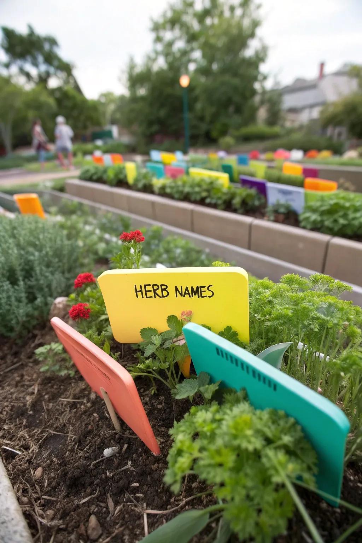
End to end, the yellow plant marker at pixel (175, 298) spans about 13 cm.
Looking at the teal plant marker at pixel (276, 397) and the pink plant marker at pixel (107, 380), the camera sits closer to the teal plant marker.
